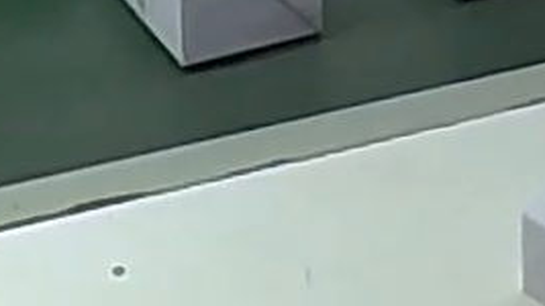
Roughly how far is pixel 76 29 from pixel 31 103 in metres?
0.067

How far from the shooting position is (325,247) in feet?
2.214

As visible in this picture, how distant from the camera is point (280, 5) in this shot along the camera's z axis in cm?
82.5

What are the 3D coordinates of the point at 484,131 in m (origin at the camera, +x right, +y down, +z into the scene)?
(0.114, -0.012, 0.723)

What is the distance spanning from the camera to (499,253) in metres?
0.666

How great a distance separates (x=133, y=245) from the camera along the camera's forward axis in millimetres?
677

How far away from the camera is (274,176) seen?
708mm

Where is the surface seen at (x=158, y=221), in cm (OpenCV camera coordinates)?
(-6.0, 3.6, 69.1)

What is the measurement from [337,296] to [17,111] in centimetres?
26.6

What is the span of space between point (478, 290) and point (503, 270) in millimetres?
17

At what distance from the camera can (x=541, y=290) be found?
0.627m

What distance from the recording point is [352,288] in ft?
2.154

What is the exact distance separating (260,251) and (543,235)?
0.474 feet

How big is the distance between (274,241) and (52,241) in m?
0.116

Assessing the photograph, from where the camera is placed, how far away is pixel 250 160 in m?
0.731

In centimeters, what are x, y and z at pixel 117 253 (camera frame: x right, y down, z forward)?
(-8.0, 5.2, 67.3)

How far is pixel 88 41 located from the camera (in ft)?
2.799

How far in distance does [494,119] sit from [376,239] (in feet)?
0.350
